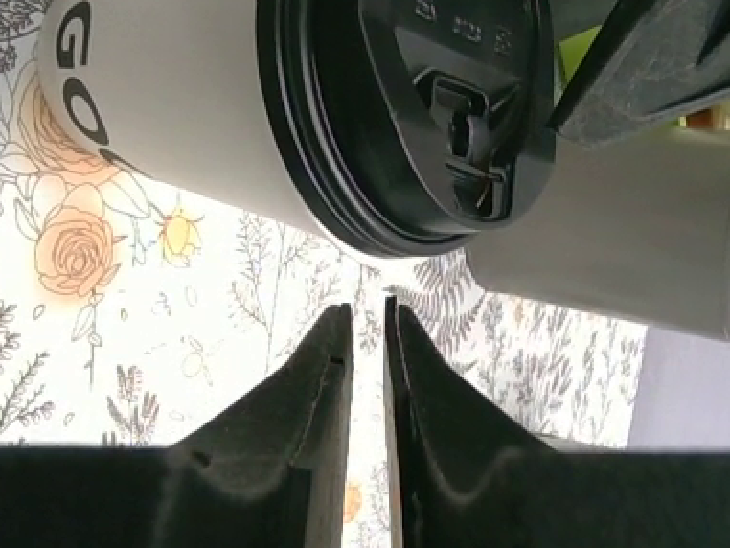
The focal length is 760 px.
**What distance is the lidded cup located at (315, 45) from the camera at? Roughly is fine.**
13 cm

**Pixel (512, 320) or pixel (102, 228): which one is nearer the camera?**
pixel (102, 228)

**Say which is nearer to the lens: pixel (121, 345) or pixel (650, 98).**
pixel (650, 98)

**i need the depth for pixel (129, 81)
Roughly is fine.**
17 cm

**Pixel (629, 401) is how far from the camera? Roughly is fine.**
69 cm

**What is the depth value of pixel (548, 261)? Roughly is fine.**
38 cm

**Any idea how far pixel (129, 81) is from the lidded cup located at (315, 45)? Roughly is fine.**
6 cm

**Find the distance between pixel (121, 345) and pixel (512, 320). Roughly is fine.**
28 cm

